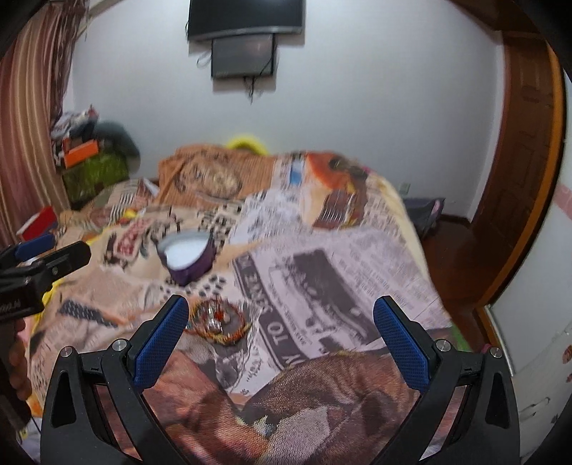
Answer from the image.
point <165, 126>/the bed cover near <322, 250> farther from lens: Point <165, 126>
point <257, 176> z distance from camera: 73cm
point <277, 336> depth value: 20cm
